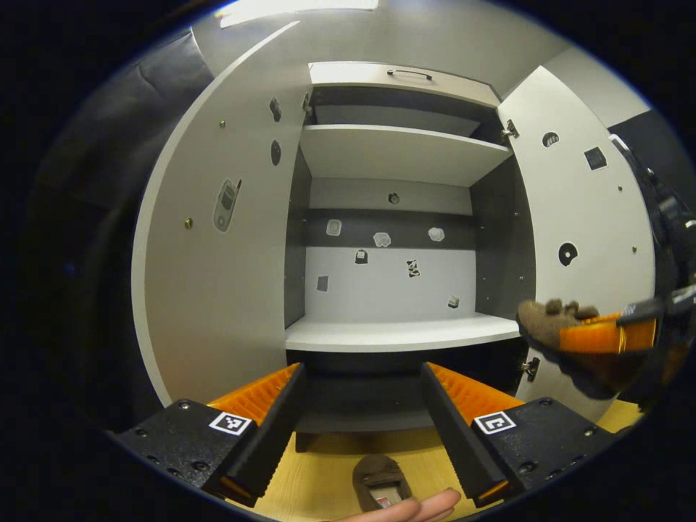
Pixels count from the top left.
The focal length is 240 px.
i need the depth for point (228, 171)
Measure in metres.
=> 0.162 m.
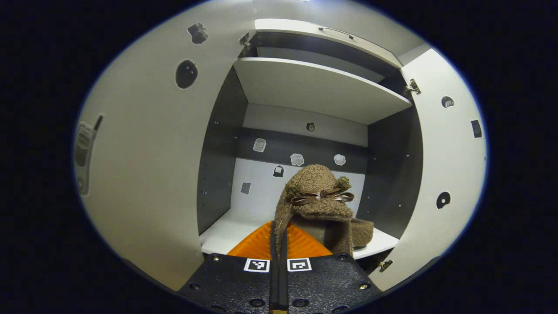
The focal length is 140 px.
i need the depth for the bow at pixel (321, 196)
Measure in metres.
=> 0.132 m.
